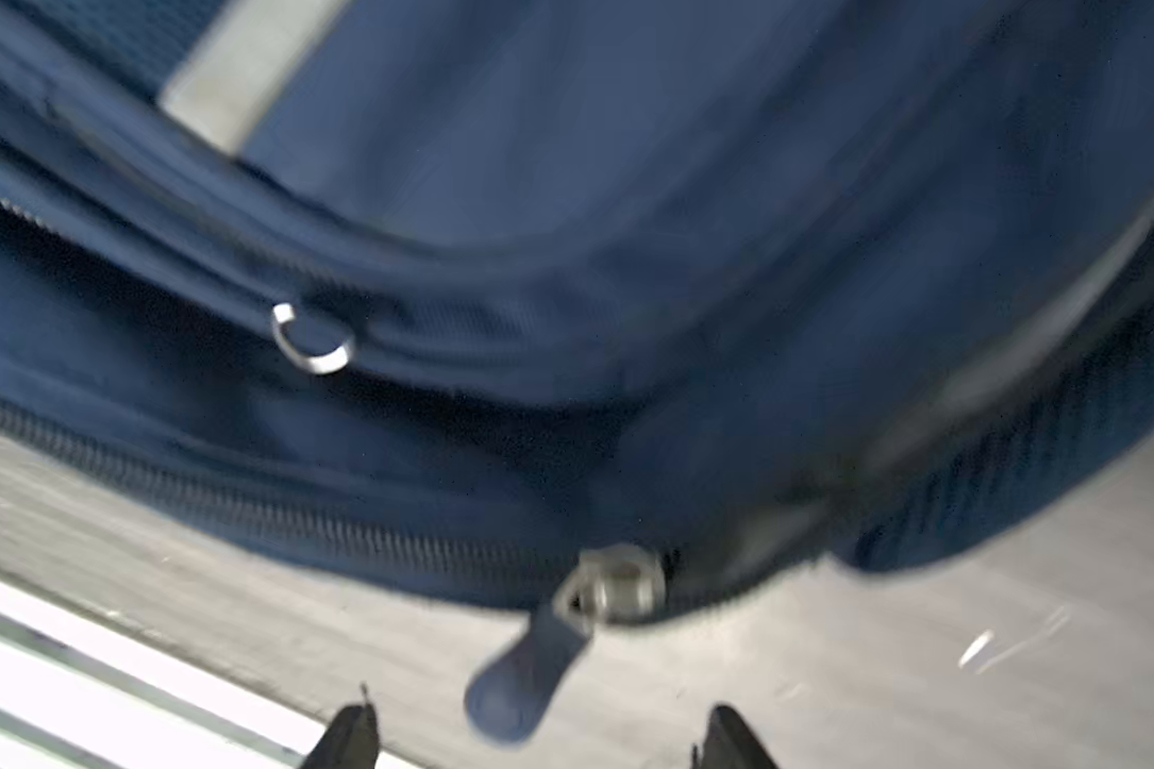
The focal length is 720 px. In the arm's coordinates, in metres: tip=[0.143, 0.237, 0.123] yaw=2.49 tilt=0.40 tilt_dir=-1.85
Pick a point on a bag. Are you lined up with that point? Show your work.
Bag: at (229, 146)
Going straight down, the gripper lands at: (607, 472)
Error right in the image ≈ -0.037 m
Error up in the image ≈ 0.071 m
Image right, in the arm's axes = (cos(yaw), sin(yaw)) = (cos(2.49), sin(2.49)) = (-0.795, 0.606)
Image up, in the arm's axes = (-sin(yaw), cos(yaw)) = (-0.606, -0.795)
Move = error right × image right + error up × image up = -0.037 × (-0.795, 0.606) + 0.071 × (-0.606, -0.795) = (-0.014, -0.079) m
New position = tip + move = (0.143, 0.237) + (-0.014, -0.079) = (0.129, 0.158) m
Distance to move = √((-0.014)² + (-0.079)²) = 0.080 m
Lined up (within 0.02 m)? 0.080 ≥ 0.02, so no
